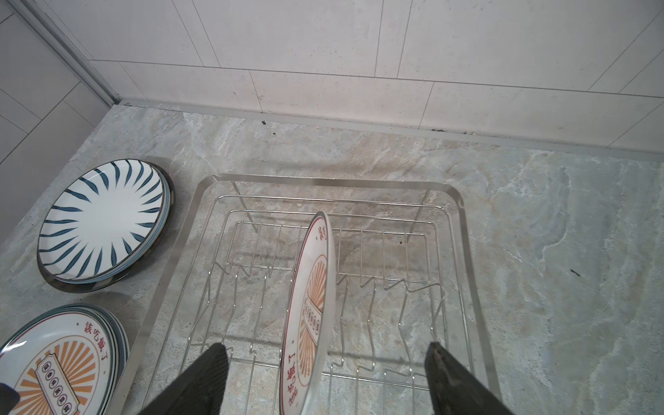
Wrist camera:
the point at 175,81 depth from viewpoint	49 cm
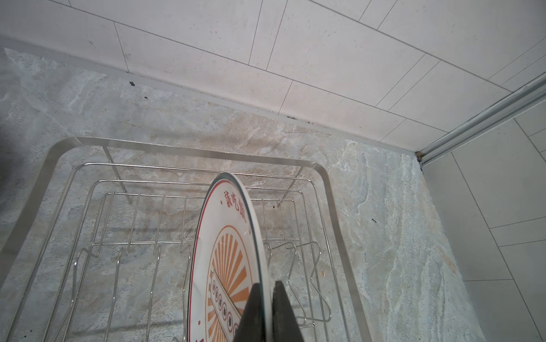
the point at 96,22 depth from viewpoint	32 cm
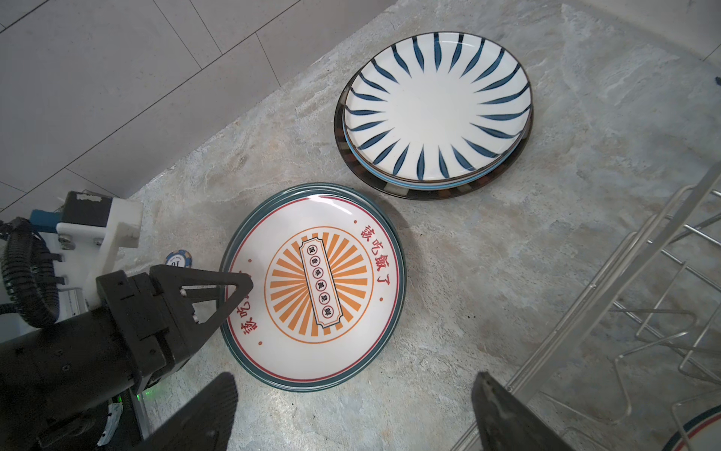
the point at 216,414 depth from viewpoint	8 cm
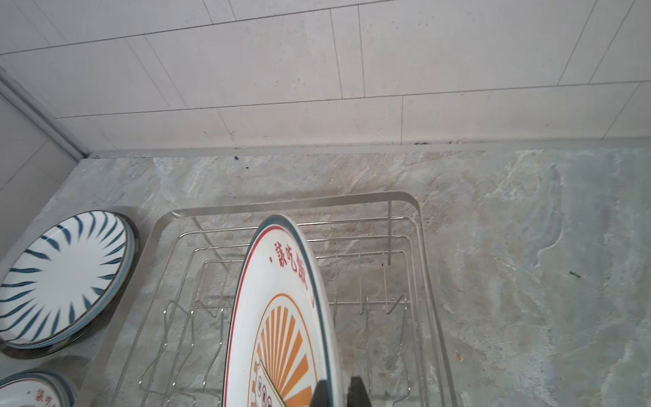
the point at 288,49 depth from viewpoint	44 cm
